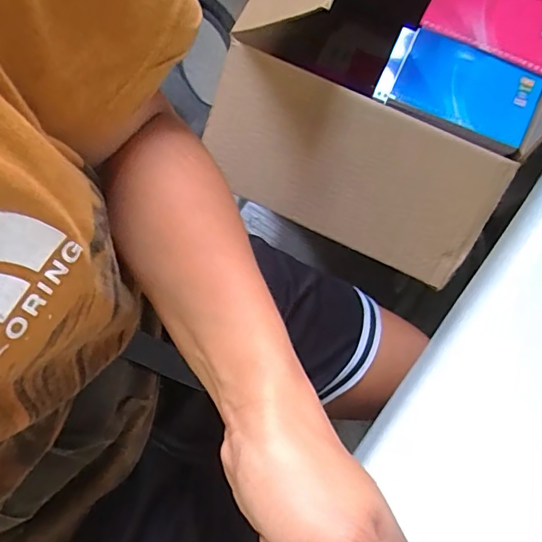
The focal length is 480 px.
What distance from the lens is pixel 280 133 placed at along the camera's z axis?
0.495 metres

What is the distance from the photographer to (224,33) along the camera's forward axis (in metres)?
1.233

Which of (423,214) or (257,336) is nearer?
(257,336)

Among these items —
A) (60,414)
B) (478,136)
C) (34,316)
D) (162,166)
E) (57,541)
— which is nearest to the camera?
(34,316)

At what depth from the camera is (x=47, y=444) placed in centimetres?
29.3

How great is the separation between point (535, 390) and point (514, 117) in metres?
0.267

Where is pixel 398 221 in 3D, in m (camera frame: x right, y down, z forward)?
(0.127, -0.049, 0.476)

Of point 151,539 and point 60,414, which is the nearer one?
point 60,414

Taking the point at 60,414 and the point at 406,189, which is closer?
the point at 60,414

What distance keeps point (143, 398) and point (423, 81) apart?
0.383m

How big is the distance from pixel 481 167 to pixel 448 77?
9.1 cm

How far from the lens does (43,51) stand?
0.683ft

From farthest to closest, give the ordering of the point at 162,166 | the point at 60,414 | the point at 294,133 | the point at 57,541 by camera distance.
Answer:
1. the point at 294,133
2. the point at 57,541
3. the point at 60,414
4. the point at 162,166

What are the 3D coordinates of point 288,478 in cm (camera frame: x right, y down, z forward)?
(0.7, 7.4, 17.3)

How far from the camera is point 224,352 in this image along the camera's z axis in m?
0.222

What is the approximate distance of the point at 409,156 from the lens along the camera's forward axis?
0.455m

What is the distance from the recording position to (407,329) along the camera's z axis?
509 millimetres

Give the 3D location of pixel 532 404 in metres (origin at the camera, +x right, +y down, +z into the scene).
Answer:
(0.176, 0.090, 0.313)

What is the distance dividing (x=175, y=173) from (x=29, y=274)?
0.099 meters

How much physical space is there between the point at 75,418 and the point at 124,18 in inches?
9.57

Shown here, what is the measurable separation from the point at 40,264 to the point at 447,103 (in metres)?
0.390

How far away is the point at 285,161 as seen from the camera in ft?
1.646

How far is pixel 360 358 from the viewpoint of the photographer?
0.466m
